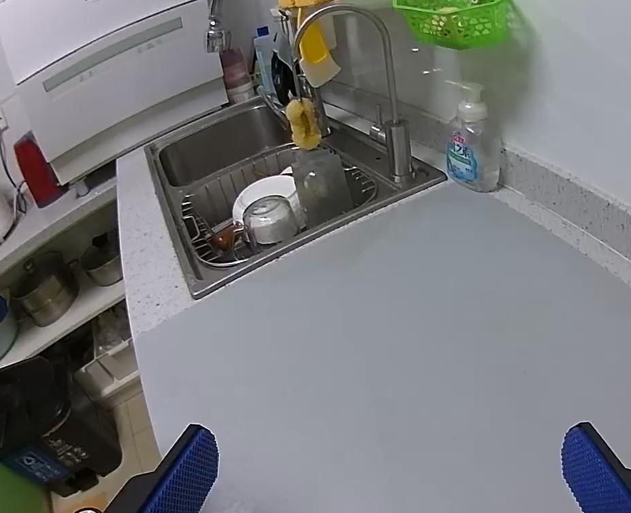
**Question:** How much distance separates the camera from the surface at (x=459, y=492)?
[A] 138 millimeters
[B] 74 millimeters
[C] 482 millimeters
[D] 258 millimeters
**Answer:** [D] 258 millimeters

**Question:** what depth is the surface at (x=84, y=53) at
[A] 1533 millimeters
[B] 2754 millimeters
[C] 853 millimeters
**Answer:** [C] 853 millimeters

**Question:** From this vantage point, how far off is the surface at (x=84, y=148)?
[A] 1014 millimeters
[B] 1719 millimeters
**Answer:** [A] 1014 millimeters

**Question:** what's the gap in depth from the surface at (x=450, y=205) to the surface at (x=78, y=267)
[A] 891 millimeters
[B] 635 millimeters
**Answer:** [A] 891 millimeters

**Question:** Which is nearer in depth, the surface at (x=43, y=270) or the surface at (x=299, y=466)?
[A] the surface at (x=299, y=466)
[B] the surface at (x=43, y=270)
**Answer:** [A] the surface at (x=299, y=466)

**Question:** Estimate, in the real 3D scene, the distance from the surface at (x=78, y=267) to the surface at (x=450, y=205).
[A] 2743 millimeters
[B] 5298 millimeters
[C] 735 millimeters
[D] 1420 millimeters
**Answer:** [D] 1420 millimeters

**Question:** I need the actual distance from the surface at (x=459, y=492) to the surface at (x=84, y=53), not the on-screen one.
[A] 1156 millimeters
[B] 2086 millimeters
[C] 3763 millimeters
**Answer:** [A] 1156 millimeters

